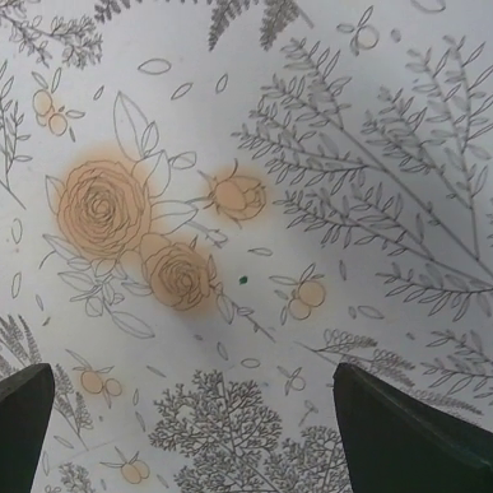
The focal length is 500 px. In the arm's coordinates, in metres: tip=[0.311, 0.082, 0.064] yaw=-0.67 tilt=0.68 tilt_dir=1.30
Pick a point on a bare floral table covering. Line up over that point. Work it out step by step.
Bare floral table covering: pixel (191, 204)
Going straight down, the gripper lands at: (234, 326)
Error right in the image ~ -0.017 m
Error up in the image ~ 0.047 m
Image right, in the arm's axes = (cos(yaw), sin(yaw)) = (cos(-0.67), sin(-0.67)) = (0.784, -0.621)
Image up, in the arm's axes = (-sin(yaw), cos(yaw)) = (0.621, 0.784)
Move = error right * image right + error up * image up = -0.017 * (0.784, -0.621) + 0.047 * (0.621, 0.784) = (0.016, 0.047) m
Goal = tip + move = (0.311, 0.082) + (0.016, 0.047) = (0.327, 0.129) m
Length of the move = sqrt(0.016**2 + 0.047**2) = 0.050 m
Already lined up (within 0.02 m)? 0.050 >= 0.02, so no
